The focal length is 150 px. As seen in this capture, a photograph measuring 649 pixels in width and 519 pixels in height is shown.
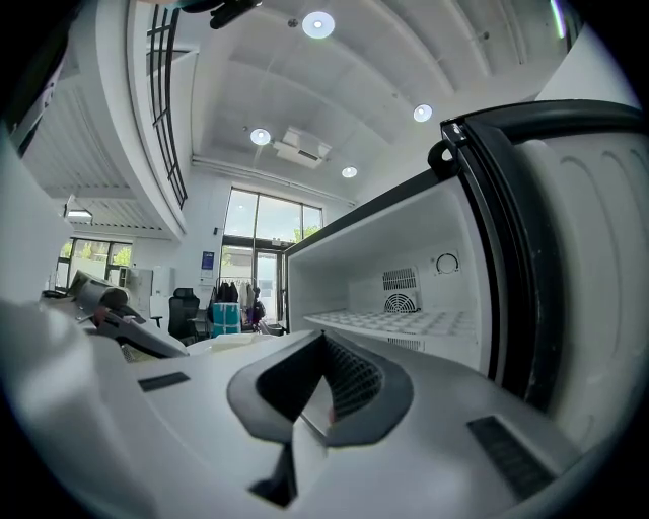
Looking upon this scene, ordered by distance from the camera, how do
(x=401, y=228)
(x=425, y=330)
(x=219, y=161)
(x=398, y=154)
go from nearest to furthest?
(x=425, y=330) < (x=401, y=228) < (x=219, y=161) < (x=398, y=154)

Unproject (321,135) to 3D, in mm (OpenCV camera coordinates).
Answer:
(-104, -3497, 3856)

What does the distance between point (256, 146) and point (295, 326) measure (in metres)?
5.271

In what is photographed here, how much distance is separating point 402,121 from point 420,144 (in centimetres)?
88.7

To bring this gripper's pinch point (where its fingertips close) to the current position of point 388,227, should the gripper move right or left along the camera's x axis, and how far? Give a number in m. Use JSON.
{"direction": "right", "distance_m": 0.102}

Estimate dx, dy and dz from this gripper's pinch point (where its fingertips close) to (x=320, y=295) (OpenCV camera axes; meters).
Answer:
(-0.006, 0.068, 0.324)

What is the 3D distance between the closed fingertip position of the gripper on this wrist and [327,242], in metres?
0.188

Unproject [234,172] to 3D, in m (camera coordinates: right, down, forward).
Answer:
(-2.574, -2.294, 3.671)

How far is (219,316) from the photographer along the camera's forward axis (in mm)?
2498

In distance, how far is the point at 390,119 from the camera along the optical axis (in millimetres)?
3377

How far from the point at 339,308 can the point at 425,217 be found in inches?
14.27

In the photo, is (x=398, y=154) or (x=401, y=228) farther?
(x=398, y=154)

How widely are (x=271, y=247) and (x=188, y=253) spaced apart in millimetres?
2165

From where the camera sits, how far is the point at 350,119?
3.436 metres

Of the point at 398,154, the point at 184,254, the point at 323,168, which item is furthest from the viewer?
the point at 323,168

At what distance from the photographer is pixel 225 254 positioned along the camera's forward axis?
353.7 cm

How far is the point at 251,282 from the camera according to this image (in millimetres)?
3738

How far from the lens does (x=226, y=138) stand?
3.342 m

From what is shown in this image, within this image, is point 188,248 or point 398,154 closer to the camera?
point 188,248

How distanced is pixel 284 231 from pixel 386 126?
14.778ft

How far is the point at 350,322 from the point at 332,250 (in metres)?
0.153

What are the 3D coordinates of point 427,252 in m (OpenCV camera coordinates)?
(0.229, -0.001, 0.306)

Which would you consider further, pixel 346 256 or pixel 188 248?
pixel 188 248

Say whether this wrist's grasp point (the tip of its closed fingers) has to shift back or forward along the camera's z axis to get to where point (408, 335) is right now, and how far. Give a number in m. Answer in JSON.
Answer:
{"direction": "forward", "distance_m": 0.069}

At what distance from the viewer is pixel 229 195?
3737mm

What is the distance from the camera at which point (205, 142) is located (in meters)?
3.063

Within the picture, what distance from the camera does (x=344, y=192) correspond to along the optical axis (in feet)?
18.517
